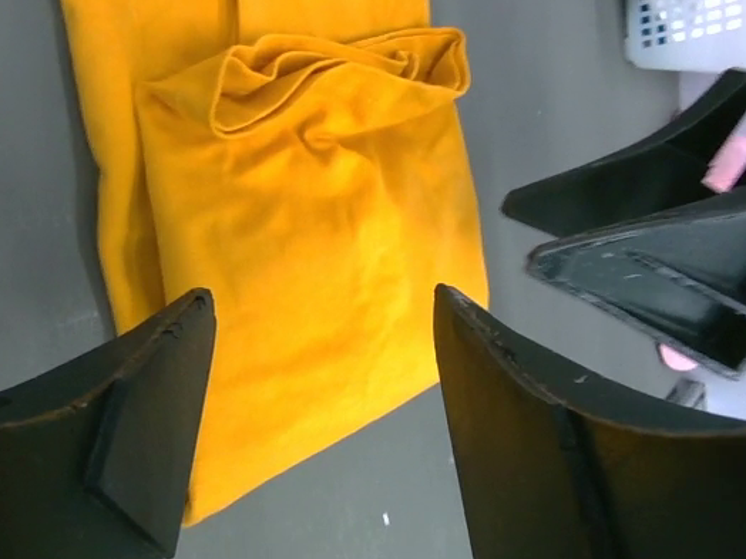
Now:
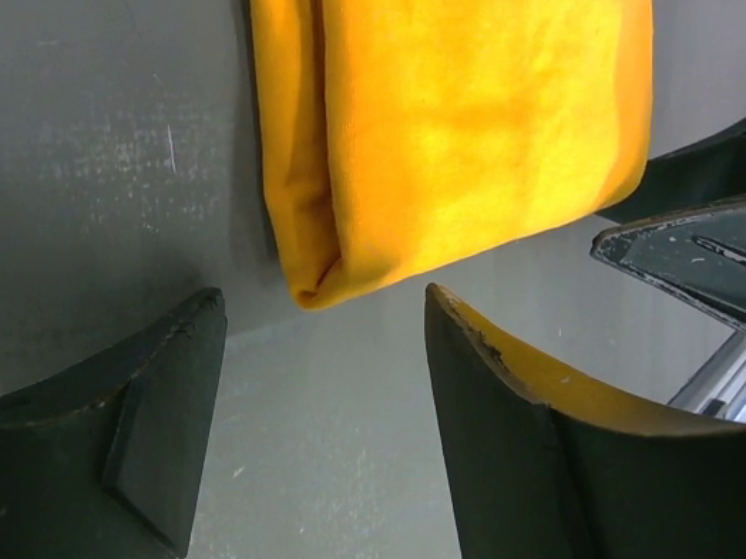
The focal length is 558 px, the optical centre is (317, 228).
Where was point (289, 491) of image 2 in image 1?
out of view
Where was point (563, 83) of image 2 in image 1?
[383, 308]
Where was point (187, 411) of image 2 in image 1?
on the gripper
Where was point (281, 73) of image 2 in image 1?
hidden
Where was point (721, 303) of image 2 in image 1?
moved
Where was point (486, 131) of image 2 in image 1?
[312, 367]
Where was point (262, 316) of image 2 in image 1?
hidden
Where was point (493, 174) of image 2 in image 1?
[322, 397]
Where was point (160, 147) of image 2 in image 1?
hidden
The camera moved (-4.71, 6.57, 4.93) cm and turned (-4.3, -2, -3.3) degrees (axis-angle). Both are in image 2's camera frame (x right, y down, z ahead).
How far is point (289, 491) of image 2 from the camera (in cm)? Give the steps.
Same point in image 1: out of view, so can't triangulate
Depth by eye ≈ 18.3 cm
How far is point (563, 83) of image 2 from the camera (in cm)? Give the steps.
Same point in image 1: (383, 308)
Lens distortion: small
With the camera's turn undone = (383, 308) rotated by (4.3, 2, 3.3) degrees = (399, 270)
Parallax in y = 270 − 83 = 187 px
Pixels from centre = 270 − 228 = 42 px
Depth = (focal length × move down − pixels from centre × move ahead) ÷ parallax = (558 × 6.57 − 42 × 4.93) ÷ 187 = (3666.06 − 207.06) ÷ 187 = 3459 ÷ 187 = 18.5 cm
